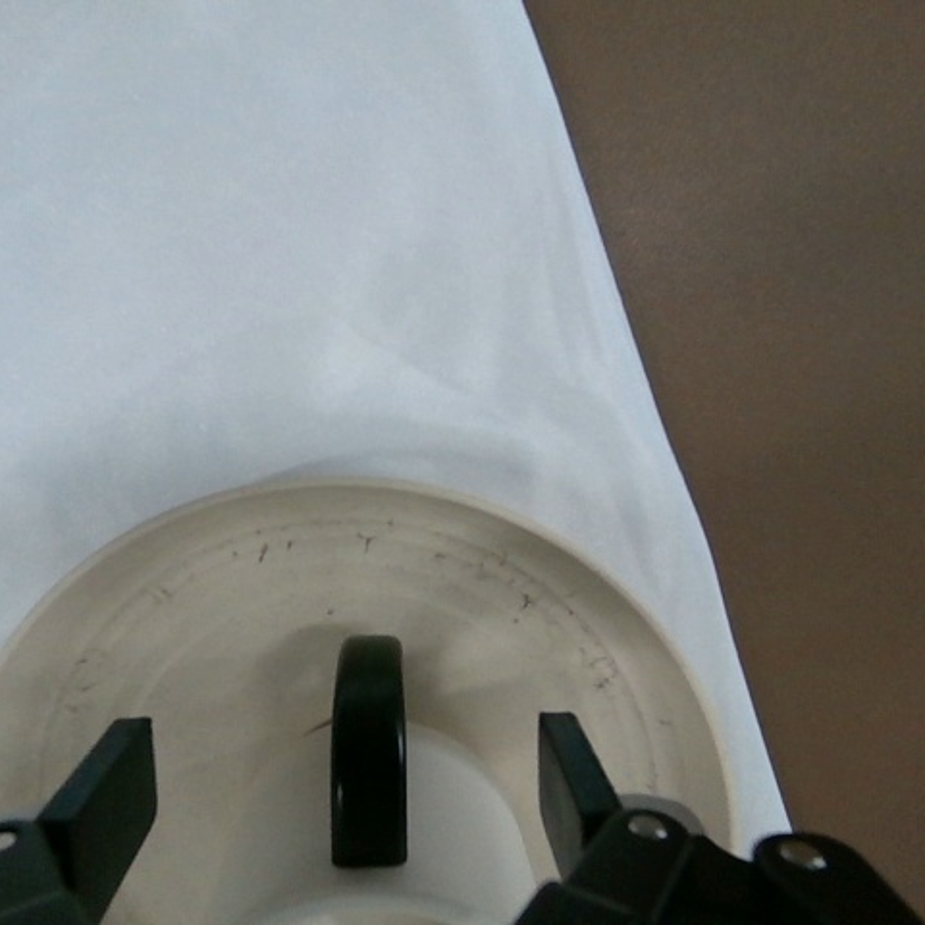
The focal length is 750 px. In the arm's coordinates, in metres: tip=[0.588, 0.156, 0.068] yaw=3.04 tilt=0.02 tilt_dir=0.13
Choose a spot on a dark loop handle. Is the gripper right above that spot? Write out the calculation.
Dark loop handle: at (367, 754)
Going straight down, the gripper lands at: (347, 731)
Error right in the picture ≈ 0.004 m
Error up in the picture ≈ -0.005 m
Picture right, in the arm's axes = (cos(yaw), sin(yaw)) = (cos(3.04), sin(3.04)) = (-0.995, 0.101)
Picture up, in the arm's axes = (-sin(yaw), cos(yaw)) = (-0.101, -0.995)
Move = error right * picture right + error up * picture up = 0.004 * (-0.995, 0.101) + (-0.005) * (-0.101, -0.995) = (-0.003, 0.005) m
New position = tip + move = (0.588, 0.156) + (-0.003, 0.005) = (0.585, 0.161) m
Length of the move = sqrt((-0.003)^2 + 0.005^2) = 0.006 m
Lined up (within 0.02 m)? 0.006 < 0.02, so yes
